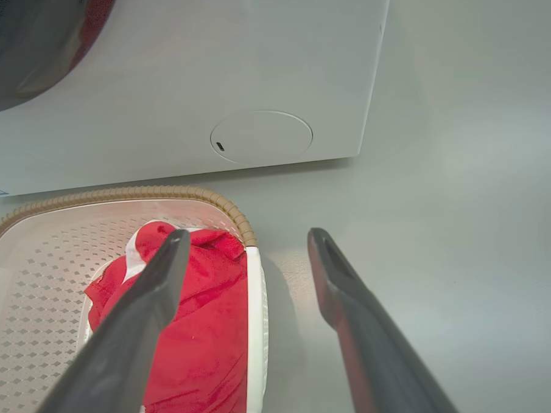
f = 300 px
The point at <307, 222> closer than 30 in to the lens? Yes.
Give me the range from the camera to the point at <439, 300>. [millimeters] 318 mm.
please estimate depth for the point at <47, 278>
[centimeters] 31.2 cm.
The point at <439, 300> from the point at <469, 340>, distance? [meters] 0.045 m.
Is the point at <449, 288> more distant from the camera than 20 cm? Yes.
